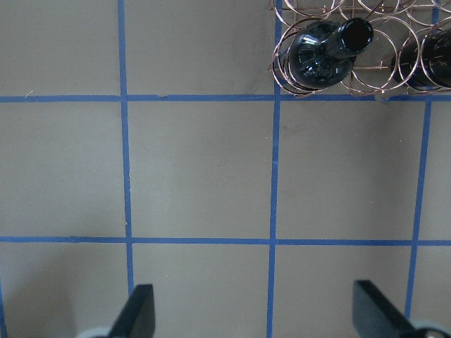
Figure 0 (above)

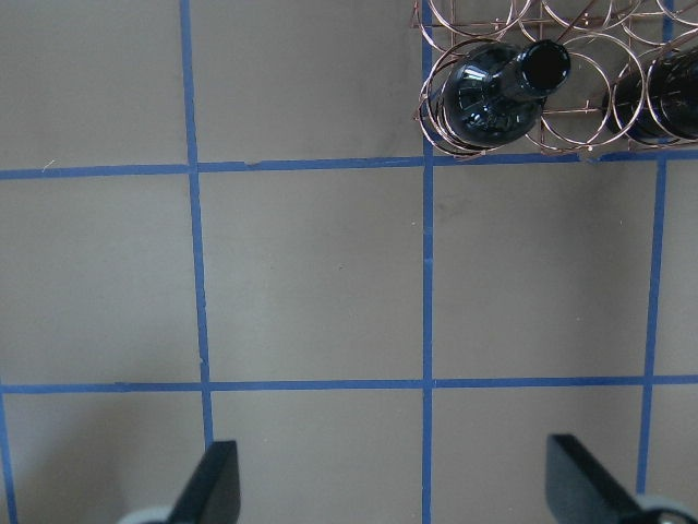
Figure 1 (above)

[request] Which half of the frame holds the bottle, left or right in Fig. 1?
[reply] right
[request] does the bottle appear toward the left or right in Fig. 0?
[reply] right
